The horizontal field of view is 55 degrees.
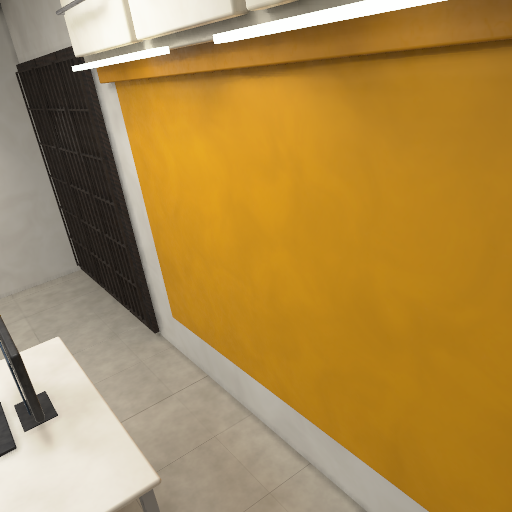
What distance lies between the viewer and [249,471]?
2882mm

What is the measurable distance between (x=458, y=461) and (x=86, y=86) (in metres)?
3.37

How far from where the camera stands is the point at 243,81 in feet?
6.92

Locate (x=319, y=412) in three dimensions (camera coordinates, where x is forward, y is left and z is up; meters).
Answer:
(2.563, -0.333, -0.821)

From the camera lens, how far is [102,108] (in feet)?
12.08

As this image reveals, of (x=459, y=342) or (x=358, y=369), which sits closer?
(x=459, y=342)

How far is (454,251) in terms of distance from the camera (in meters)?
1.52

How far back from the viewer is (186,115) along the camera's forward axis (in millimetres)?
2634

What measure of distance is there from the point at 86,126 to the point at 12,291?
2925 mm

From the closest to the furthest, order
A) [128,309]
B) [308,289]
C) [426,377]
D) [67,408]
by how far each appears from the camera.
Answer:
1. [426,377]
2. [308,289]
3. [67,408]
4. [128,309]

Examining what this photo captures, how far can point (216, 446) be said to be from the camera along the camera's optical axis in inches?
122.26

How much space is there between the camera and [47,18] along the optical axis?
4.01m

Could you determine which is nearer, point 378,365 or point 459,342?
point 459,342

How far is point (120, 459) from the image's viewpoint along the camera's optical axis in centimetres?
206.1

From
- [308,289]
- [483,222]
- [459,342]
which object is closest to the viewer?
[483,222]

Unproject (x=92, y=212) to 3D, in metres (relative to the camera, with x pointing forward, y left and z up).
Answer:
(4.636, 1.551, 0.413)

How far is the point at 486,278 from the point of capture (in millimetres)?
1460

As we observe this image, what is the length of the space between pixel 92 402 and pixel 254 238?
3.793ft

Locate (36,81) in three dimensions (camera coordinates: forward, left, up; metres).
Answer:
(4.654, 2.090, 1.661)

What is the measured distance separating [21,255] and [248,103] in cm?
465.9

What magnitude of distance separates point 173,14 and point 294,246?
1.09 meters

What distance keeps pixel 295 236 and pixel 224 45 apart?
0.86m

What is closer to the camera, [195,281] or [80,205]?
[195,281]
